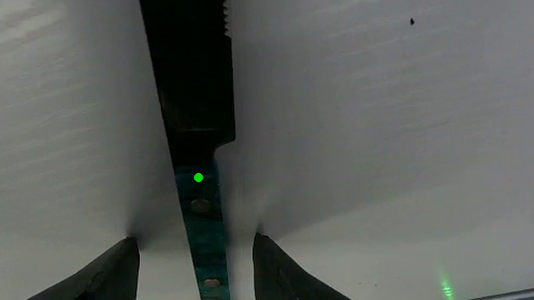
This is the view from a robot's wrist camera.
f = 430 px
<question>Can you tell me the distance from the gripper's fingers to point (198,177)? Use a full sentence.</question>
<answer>Measured at the fingertips, my distance to point (198,177) is 3.7 cm.</answer>
